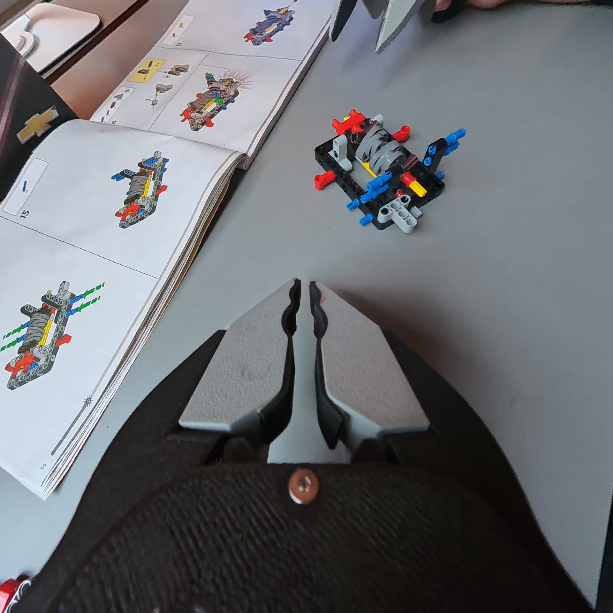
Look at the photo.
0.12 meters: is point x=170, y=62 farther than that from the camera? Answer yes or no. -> yes
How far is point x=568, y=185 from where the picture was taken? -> 0.178 meters
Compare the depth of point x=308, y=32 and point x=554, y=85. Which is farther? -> point x=308, y=32
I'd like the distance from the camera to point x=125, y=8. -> 0.352 meters
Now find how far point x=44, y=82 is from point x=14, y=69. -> 0.019 meters
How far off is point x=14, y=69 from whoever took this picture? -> 0.212 meters
